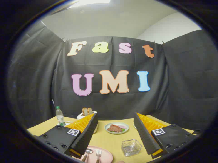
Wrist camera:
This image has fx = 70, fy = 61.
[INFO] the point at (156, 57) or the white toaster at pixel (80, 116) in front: The white toaster at pixel (80, 116).
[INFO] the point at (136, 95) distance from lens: 805 mm.
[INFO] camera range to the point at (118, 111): 780 mm.
